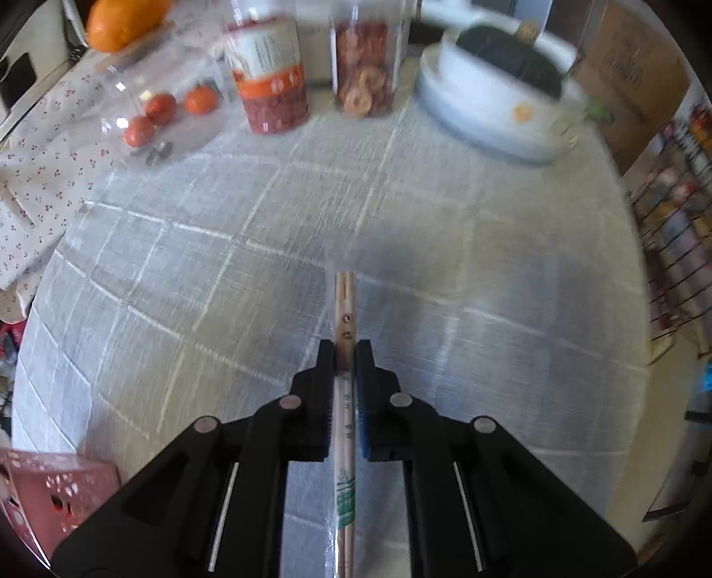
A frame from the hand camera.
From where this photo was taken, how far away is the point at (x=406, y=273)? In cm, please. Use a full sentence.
The distance from the camera to the point at (x=406, y=273) comes out to 15.8cm.
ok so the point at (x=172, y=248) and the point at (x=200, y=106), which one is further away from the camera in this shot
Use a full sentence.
Of the point at (x=172, y=248) and the point at (x=200, y=106), the one sitting further away is the point at (x=200, y=106).
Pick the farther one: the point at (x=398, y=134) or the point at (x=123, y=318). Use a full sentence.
Between the point at (x=398, y=134) and the point at (x=123, y=318), the one lying at greater depth is the point at (x=398, y=134).
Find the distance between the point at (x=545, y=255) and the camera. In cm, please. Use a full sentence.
Relative to the camera, the point at (x=545, y=255) sits at a depth of 16.0cm.
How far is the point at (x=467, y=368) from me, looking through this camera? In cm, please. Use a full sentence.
The point at (x=467, y=368) is at a depth of 13.6cm.
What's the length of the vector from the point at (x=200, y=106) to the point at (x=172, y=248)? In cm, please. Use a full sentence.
A string stretched from the point at (x=200, y=106) to the point at (x=172, y=248) would measure 17.5cm.
